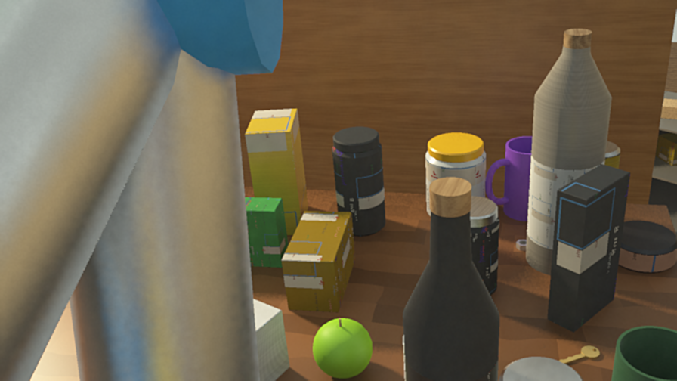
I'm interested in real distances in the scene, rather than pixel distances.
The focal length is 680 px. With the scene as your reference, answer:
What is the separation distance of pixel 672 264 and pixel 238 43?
78.8cm

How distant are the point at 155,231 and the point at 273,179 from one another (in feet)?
2.373

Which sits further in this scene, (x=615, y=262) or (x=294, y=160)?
(x=294, y=160)

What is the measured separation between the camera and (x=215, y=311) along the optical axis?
0.286 m

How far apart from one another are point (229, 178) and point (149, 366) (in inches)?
3.32

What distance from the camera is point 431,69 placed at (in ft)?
3.982

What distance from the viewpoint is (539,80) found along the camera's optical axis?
1175 millimetres

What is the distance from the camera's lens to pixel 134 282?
27.2 centimetres

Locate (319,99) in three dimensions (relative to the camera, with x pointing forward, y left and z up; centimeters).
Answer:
(129.6, 3.6, 17.5)

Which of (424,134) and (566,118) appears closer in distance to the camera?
(566,118)

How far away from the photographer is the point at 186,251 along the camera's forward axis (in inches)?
10.83

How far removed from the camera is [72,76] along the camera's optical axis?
21.6 cm

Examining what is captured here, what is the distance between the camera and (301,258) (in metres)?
0.832

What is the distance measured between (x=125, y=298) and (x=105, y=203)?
0.193 feet

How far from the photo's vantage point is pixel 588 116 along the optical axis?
2.566 ft

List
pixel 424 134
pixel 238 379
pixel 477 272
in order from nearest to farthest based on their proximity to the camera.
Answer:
1. pixel 238 379
2. pixel 477 272
3. pixel 424 134

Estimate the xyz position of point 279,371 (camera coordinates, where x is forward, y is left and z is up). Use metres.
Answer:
(0.756, 0.066, -0.202)

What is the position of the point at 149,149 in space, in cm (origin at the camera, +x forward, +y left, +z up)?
(26.4, 7.4, 1.6)

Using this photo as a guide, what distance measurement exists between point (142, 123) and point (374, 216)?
0.766 metres

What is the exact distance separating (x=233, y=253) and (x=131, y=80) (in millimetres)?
91

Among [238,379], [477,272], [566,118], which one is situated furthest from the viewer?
[566,118]

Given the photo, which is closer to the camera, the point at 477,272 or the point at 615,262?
the point at 477,272

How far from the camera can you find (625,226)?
91.6 cm
